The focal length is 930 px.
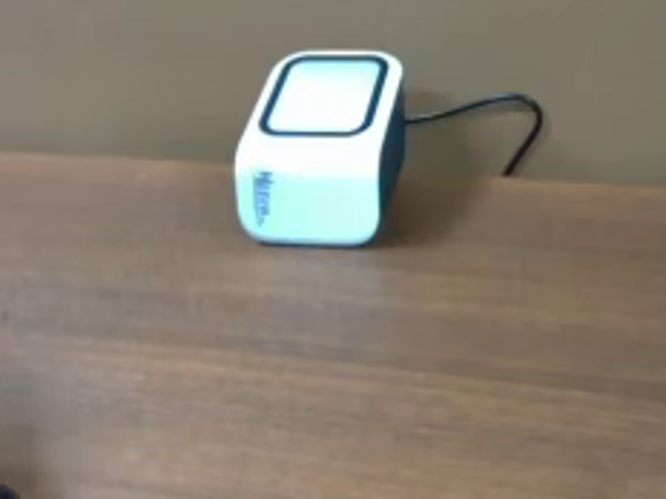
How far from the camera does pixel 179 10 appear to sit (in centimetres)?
69.3

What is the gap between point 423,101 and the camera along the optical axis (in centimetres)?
66.1

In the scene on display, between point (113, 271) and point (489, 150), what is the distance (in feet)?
0.88

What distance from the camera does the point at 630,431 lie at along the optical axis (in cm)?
39.5

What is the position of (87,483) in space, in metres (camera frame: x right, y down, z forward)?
(-0.099, 0.096, 0.413)

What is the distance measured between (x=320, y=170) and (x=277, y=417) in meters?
0.17

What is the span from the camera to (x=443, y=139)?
67.0 centimetres

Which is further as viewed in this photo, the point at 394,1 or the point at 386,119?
the point at 394,1

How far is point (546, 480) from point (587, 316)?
125 millimetres

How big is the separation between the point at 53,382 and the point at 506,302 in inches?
9.06

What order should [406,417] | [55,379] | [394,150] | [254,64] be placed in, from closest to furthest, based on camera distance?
[406,417]
[55,379]
[394,150]
[254,64]

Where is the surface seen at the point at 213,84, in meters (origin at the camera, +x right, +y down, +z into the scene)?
(-0.086, -0.124, 0.713)

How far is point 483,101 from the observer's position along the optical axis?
64.5cm

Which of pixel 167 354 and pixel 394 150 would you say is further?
pixel 394 150

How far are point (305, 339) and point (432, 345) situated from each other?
2.59 inches

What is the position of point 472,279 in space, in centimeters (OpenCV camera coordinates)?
(8.0, 1.7, 52.3)

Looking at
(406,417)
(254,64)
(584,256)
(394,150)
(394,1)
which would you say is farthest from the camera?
(254,64)

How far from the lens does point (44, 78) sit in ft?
2.50

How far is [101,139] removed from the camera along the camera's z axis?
772mm

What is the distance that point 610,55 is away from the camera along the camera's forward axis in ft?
1.96

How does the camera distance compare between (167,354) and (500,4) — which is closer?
(167,354)

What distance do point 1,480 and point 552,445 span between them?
232 mm

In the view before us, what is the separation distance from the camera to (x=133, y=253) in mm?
599
